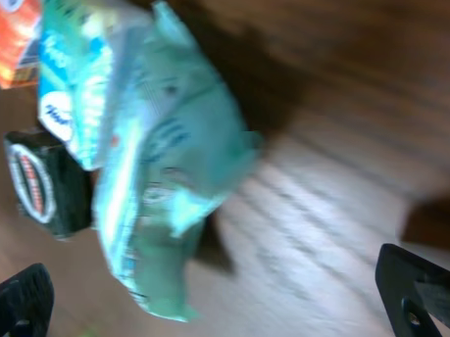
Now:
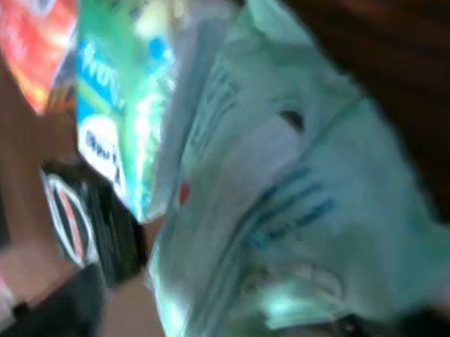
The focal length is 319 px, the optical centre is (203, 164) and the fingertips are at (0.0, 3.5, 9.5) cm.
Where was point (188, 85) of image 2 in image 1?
[120, 70]
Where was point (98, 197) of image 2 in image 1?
[55, 160]
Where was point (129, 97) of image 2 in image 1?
[78, 77]
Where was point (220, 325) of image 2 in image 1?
[136, 228]
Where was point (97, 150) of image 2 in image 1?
[55, 119]
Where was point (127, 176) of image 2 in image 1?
[79, 135]
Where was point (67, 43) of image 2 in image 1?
[31, 34]
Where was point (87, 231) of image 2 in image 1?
[46, 188]
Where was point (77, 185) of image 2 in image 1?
[38, 149]
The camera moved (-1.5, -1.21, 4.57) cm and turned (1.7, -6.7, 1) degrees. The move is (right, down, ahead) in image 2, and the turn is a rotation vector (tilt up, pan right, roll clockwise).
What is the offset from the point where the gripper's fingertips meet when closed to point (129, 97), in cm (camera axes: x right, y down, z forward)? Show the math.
In image 1: (78, 77)
Lens distortion: small
Corrected for the turn = (78, 77) rotated by (-1.7, 6.7, -1) degrees = (119, 92)
Disparity in x = 119 - 129 = -10 px
Pixels from centre = 119 - 203 = -84 px
Depth = (focal length * move right - pixels from centre * move ahead) / disparity = (319 * (-1.5) - (-84) * 4.57) / (-10) = (-478.5 - (-383.88)) / (-10) = -94.62 / (-10) = 9.5 cm
Right of the camera = (x - centre x) * depth / focal length = (129 - 203) * 9.5 / 319 = -2.2 cm
Down from the camera = (y - centre y) * depth / focal length = (97 - 164) * 9.5 / 319 = -2.0 cm
Offset = (right, down, depth) - fingertips = (-2.2, -2.0, 9.5) - (0.0, 3.5, 9.5) = (-2.2, -5.5, 0.0) cm
Between the fingers? no
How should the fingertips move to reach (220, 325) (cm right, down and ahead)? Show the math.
In image 1: (136, 228)
Lens distortion: small
Corrected for the turn = (136, 228) rotated by (-1.7, 6.7, -1) degrees = (175, 238)
Disparity in y = 238 - 325 = -87 px
Pixels from centre = 238 - 164 = 74 px
Depth = (focal length * move down - pixels from centre * move ahead) / disparity = (319 * (-1.21) - 74 * 4.57) / (-87) = (-385.99 - 338.18) / (-87) = -724.17 / (-87) = 8.3 cm
Right of the camera = (x - centre x) * depth / focal length = (220 - 203) * 8.3 / 319 = 0.4 cm
Down from the camera = (y - centre y) * depth / focal length = (325 - 164) * 8.3 / 319 = 4.2 cm
Offset = (right, down, depth) - fingertips = (0.4, 4.2, 8.3) - (0.0, 3.5, 9.5) = (0.4, 0.7, -1.2) cm
Between the fingers? yes
